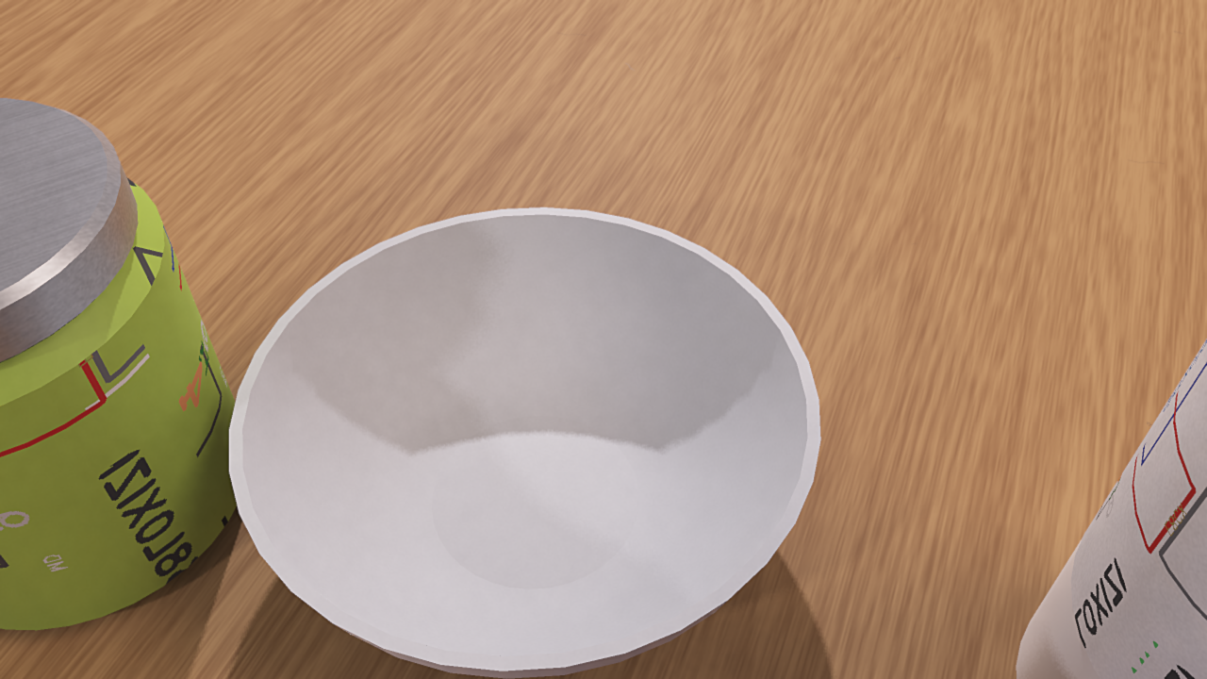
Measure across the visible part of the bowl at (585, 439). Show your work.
Physical size ≈ 13.5 cm
Edges: (229, 456), (819, 429)
Size in pixels = √((819 − 229)² + (456 − 429)²) = 591 px
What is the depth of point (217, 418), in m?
0.258
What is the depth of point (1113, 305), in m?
0.333
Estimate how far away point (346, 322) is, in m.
0.279
